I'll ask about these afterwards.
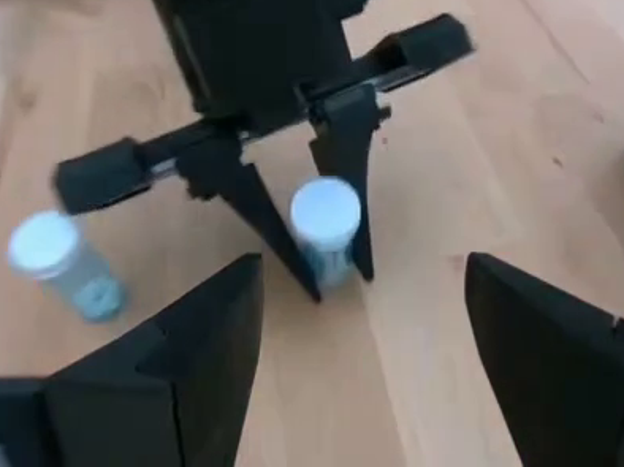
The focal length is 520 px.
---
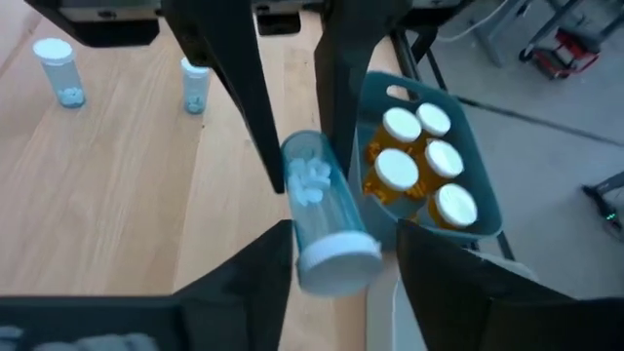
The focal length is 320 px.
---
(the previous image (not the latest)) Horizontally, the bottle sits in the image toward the left.
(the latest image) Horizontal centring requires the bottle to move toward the right.
